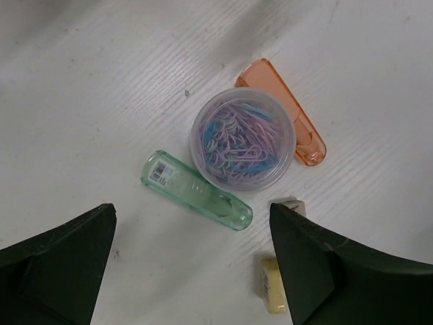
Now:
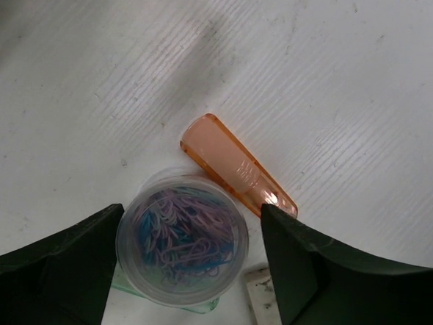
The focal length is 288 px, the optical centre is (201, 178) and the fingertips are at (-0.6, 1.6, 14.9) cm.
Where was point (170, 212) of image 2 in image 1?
[231, 121]
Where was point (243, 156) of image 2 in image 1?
[288, 98]
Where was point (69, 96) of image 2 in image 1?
[150, 33]
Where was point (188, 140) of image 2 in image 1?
[244, 77]
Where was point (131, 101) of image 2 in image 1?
[199, 43]
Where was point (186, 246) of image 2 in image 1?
[241, 151]
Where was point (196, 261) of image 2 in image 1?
[248, 163]
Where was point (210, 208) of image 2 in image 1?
[264, 122]
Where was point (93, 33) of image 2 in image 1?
out of view
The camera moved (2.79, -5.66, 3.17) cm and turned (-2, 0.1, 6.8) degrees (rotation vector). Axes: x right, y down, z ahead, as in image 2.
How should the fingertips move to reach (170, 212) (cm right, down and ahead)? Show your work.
In image 1: (231, 121)
Lens distortion: small
Corrected for the turn = (231, 121) rotated by (2, -0.1, -6.8) degrees = (223, 107)
Shift in y = 107 - 212 = -105 px
Pixels from centre = 107 - 178 = -71 px
Depth = (focal length × move down - pixels from centre × move ahead) / shift = (288 × (-5.66) - (-71) × 3.17) / (-105) = (-1630.08 - (-225.07)) / (-105) = -1405.01 / (-105) = 13.4 cm
Right of the camera = (x - centre x) × depth / focal length = (170 - 201) × 13.4 / 288 = -1.4 cm
Down from the camera = (y - centre y) × depth / focal length = (212 - 178) × 13.4 / 288 = 1.6 cm
Offset = (right, down, depth) - fingertips = (-1.4, 1.6, 13.4) - (-0.6, 1.6, 14.9) = (-0.8, 0.0, -1.5) cm
Between the fingers? maybe
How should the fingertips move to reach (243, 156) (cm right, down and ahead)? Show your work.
In image 1: (288, 98)
Lens distortion: small
Corrected for the turn = (288, 98) rotated by (2, -0.1, -6.8) degrees = (278, 77)
Shift in y = 77 - 156 = -79 px
Pixels from centre = 77 - 178 = -101 px
Depth = (focal length × move down - pixels from centre × move ahead) / shift = (288 × (-5.66) - (-101) × 3.17) / (-79) = (-1630.08 - (-320.17)) / (-79) = -1309.91 / (-79) = 16.6 cm
Right of the camera = (x - centre x) × depth / focal length = (243 - 201) × 16.6 / 288 = 2.4 cm
Down from the camera = (y - centre y) × depth / focal length = (156 - 178) × 16.6 / 288 = -1.3 cm
Offset = (right, down, depth) - fingertips = (2.4, -1.3, 16.6) - (-0.6, 1.6, 14.9) = (3.0, -2.9, 1.7) cm
Between the fingers? no
